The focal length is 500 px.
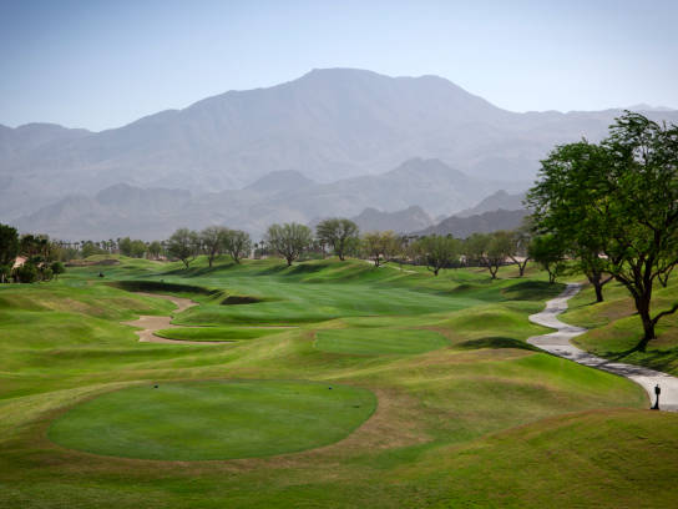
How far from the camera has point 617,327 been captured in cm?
4163

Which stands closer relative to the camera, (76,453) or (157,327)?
(76,453)

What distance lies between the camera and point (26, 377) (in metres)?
32.2

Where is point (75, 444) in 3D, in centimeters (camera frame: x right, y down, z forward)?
(-819, 591, 1572)

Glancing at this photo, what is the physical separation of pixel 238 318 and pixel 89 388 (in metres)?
43.4

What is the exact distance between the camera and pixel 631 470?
11716 millimetres

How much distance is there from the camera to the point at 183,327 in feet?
208

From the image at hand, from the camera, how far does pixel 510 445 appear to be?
14.9m

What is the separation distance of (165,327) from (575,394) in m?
52.7

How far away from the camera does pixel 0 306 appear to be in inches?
2300

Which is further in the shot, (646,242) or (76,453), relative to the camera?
(646,242)

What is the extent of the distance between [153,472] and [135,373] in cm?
1985

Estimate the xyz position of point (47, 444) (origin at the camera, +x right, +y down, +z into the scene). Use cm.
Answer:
(-900, 588, 1566)

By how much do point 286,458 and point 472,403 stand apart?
10.5 meters

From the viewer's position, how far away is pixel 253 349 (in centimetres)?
4094

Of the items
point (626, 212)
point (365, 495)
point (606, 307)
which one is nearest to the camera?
point (365, 495)

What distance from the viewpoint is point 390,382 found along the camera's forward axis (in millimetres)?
25876

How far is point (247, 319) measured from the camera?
67.1 meters

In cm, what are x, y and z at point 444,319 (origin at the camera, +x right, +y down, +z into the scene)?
(1298, 806, 6103)

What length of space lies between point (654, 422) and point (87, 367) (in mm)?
38314

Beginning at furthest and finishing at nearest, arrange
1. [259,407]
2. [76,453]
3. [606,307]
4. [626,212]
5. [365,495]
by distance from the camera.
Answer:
[606,307] > [626,212] > [259,407] > [76,453] > [365,495]

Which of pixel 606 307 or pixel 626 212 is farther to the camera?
pixel 606 307

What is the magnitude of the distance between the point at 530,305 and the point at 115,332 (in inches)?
2280
